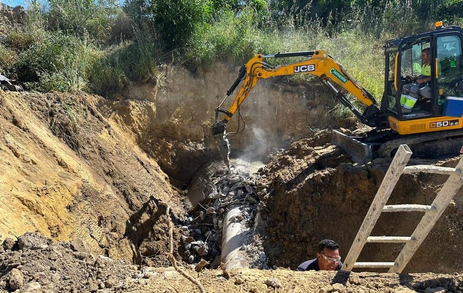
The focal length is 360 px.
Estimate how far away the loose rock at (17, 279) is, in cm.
294.1
